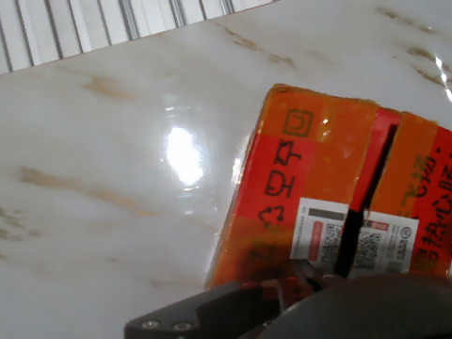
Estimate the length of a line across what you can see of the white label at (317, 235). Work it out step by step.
Real span ≈ 2.5 cm
Opposite edges: (295, 230), (340, 240)
Span in the image = sqrt((340 - 295)^2 + (240 - 230)^2) = 46 px
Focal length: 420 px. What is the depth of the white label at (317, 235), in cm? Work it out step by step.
Distance from the camera = focal length * real span / span in the image = 420 * 2.5 / 46 = 22.8 cm
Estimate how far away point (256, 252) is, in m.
0.240
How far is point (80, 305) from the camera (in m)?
0.367
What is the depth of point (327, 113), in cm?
24.5
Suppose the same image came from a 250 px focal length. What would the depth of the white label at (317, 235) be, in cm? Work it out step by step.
Distance from the camera = focal length * real span / span in the image = 250 * 2.5 / 46 = 13.6 cm
